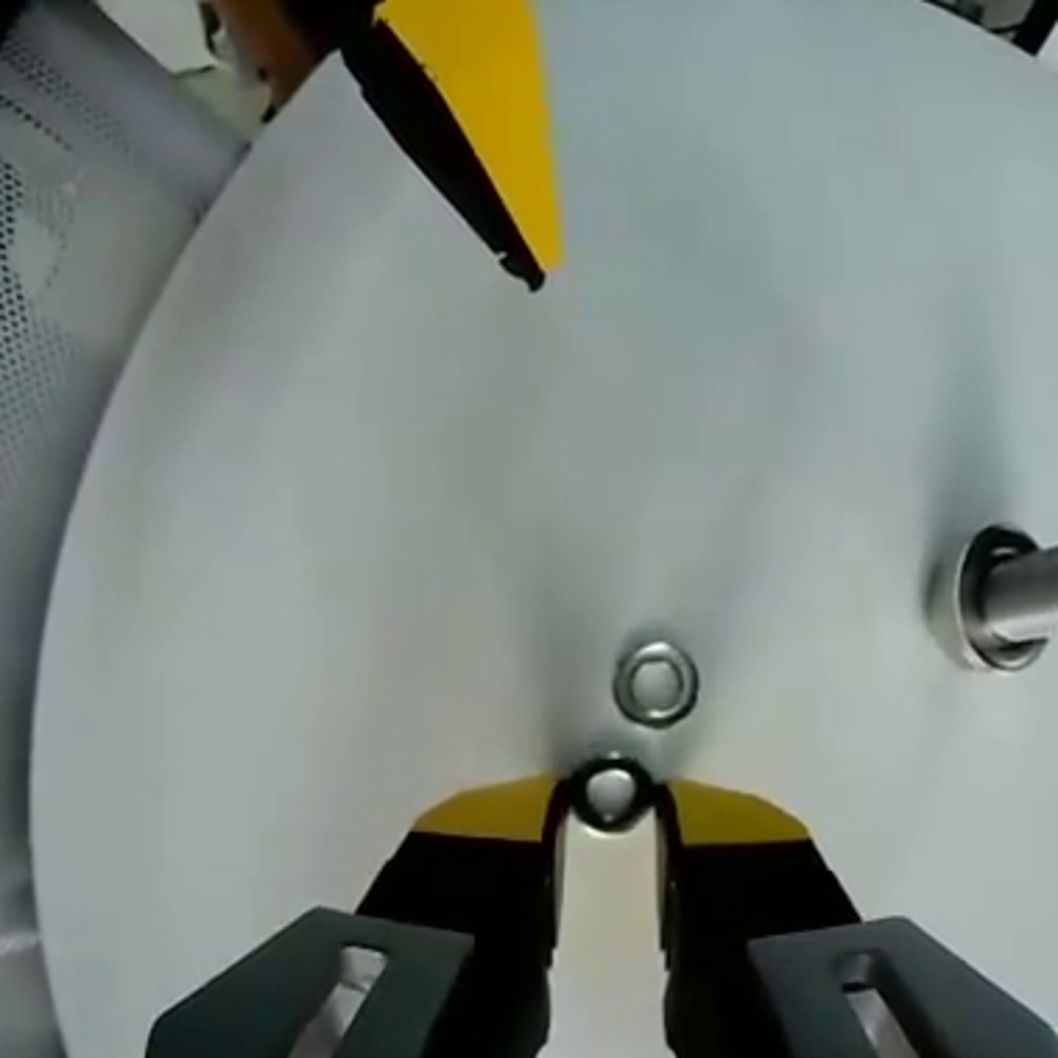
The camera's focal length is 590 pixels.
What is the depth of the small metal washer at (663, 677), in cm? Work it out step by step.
Physical size: about 1.8 cm
Endpoints: (626, 715), (685, 656)
Size in pixels = sqrt((685 - 626)^2 + (715 - 656)^2) = 83 px
Depth = focal length * physical size / size in pixels = 590 * 1.8 / 83 = 12.8 cm
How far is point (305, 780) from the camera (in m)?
0.119
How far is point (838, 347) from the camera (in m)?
0.146
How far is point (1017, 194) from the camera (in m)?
0.168
